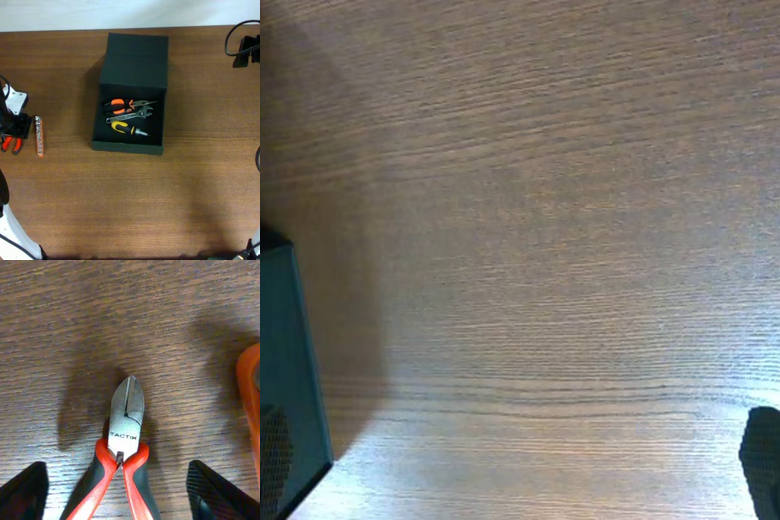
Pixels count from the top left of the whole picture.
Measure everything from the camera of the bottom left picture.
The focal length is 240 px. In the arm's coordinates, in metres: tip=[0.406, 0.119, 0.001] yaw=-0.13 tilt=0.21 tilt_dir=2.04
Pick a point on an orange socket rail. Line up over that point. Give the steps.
Orange socket rail: pixel (252, 419)
Spot straight below the gripper: (116, 473)
Offset right in the image: about 0.050 m
Offset up in the image: about 0.026 m
Image right, in the arm's axes = (cos(yaw), sin(yaw)) = (cos(-0.13), sin(-0.13)) = (0.992, -0.130)
Image up, in the arm's axes = (-sin(yaw), cos(yaw)) = (0.130, 0.992)
Move = offset right * image right + offset up * image up = 0.050 * (0.992, -0.130) + 0.026 * (0.130, 0.992) = (0.053, 0.019) m
Target = tip + move = (0.406, 0.119) + (0.053, 0.019) = (0.459, 0.138) m
Length of the move = sqrt(0.053^2 + 0.019^2) = 0.056 m
Already lined up (within 0.02 m)? 0.056 >= 0.02, so no
